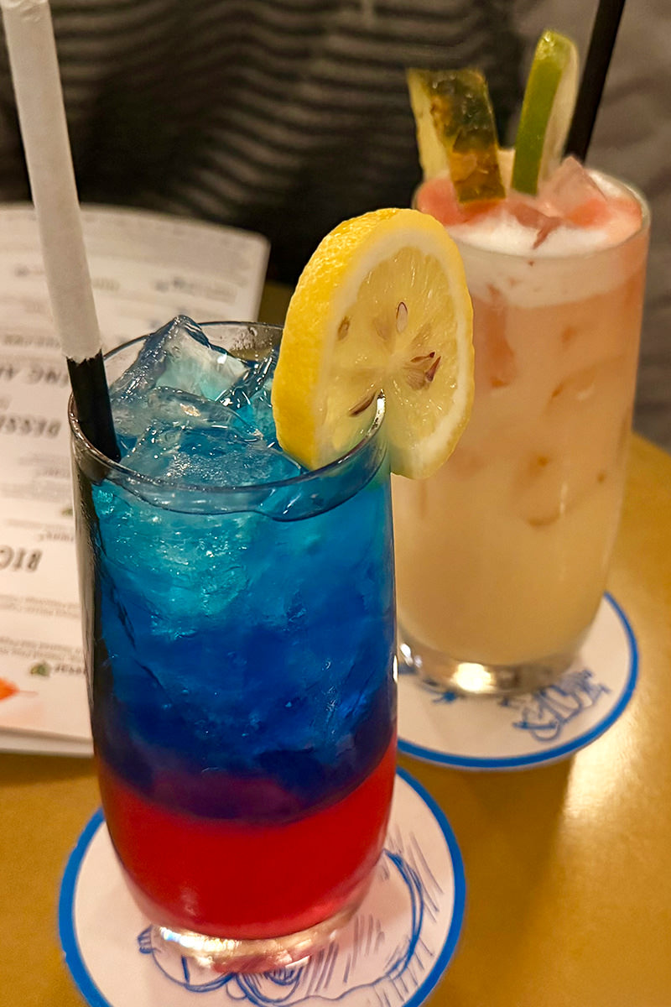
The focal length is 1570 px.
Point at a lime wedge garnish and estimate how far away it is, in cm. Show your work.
Location: (546, 111)
Opposite edges: (528, 193), (563, 36)
Span in pixels = sqrt((563 - 528)^2 + (193 - 36)^2) = 161 px
True span: about 4.2 cm
Distance = focal length * true span / span in pixels = 1570 * 4.2 / 161 = 41.0 cm
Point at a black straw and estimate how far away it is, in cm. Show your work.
Location: (94, 404)
Opposite edges: (82, 361), (111, 460)
Span in pixels = sqrt((111 - 82)^2 + (460 - 361)^2) = 103 px
True span: about 2.2 cm
Distance = focal length * true span / span in pixels = 1570 * 2.2 / 103 = 33.5 cm
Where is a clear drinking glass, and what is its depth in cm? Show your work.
Location: (241, 691)
Opposite edges: (221, 323), (256, 967)
Span in pixels = sqrt((256 - 221)^2 + (967 - 323)^2) = 645 px
True span: about 14.2 cm
Distance = focal length * true span / span in pixels = 1570 * 14.2 / 645 = 34.6 cm
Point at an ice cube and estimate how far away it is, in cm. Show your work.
Location: (205, 445)
Opposite edges: (146, 429), (299, 469)
Span in pixels = sqrt((299 - 146)^2 + (469 - 429)^2) = 158 px
True span: about 3.4 cm
Distance = focal length * true span / span in pixels = 1570 * 3.4 / 158 = 33.8 cm
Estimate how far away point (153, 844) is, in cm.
36.2
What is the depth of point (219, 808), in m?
0.349
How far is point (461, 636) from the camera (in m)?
0.462
